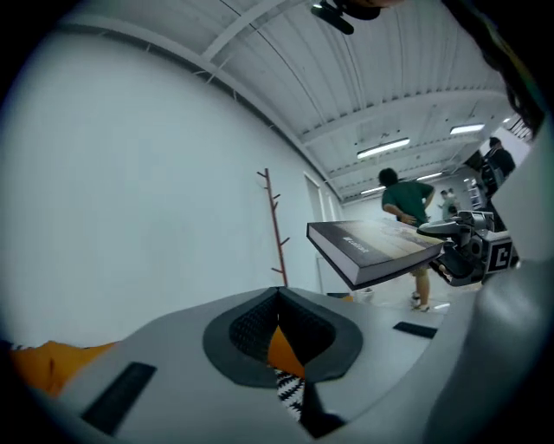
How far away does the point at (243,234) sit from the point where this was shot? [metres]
0.989
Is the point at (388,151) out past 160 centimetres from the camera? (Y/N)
Y.
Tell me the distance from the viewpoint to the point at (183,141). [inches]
28.8
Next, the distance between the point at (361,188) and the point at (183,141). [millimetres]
5652
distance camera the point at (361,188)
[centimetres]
461.1
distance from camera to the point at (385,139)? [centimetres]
211.5
